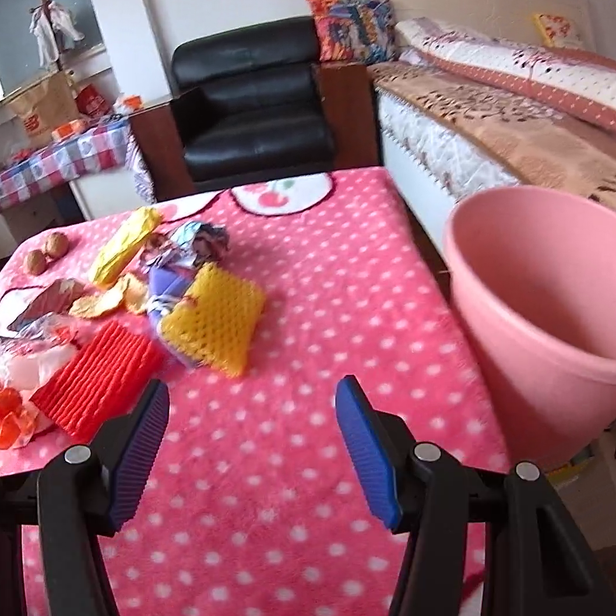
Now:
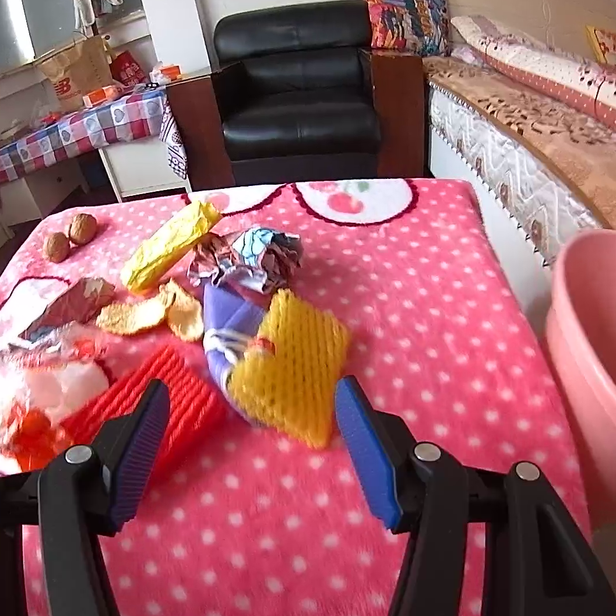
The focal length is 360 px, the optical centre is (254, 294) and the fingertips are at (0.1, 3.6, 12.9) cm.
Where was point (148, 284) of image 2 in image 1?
[110, 279]
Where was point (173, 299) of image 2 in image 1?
[127, 284]
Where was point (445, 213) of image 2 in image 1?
[359, 196]
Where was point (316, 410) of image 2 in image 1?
[231, 346]
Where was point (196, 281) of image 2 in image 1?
[146, 268]
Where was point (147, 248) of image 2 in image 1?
[107, 249]
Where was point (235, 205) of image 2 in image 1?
[182, 212]
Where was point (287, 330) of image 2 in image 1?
[209, 291]
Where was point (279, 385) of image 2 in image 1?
[200, 327]
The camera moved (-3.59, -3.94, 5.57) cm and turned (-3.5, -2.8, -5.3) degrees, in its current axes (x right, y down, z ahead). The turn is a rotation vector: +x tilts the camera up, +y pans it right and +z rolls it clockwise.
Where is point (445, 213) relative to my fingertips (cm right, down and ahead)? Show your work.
Same point in image 1: (359, 196)
Lens distortion: too large to triangulate
Depth by eye ≈ 28.7 cm
Right of the camera ≈ 17.2 cm
Down from the camera ≈ -7.3 cm
From the fingertips = (right, down, depth) − fingertips = (17.2, -7.3, 28.7) − (0.1, 3.6, 12.9) = (17.1, -10.9, 15.8) cm
Is that point where the fingertips would close? no
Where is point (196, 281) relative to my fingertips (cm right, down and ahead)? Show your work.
Same point in image 1: (146, 268)
Lens distortion: small
Corrected for the turn = (146, 268) rotated by (3.5, 2.8, 5.3) degrees = (168, 237)
Shift in y = 237 − 281 = -44 px
Pixels from centre = 237 − 294 = -57 px
Depth = (focal length × move down − pixels from centre × move ahead) / shift = (360 × (-3.94) − (-57) × 5.57) / (-44) = (-1418.4 − (-317.49)) / (-44) = -1100.91 / (-44) = 25.0 cm
Right of the camera = (x − centre x) × depth / focal length = (196 − 254) × 25.0 / 360 = -4.0 cm
Down from the camera = (y − centre y) × depth / focal length = (281 − 294) × 25.0 / 360 = -0.9 cm
From the fingertips = (right, down, depth) − fingertips = (-4.0, -0.9, 25.0) − (0.1, 3.6, 12.9) = (-4.1, -4.5, 12.1) cm
Is that point where the fingertips would close? no
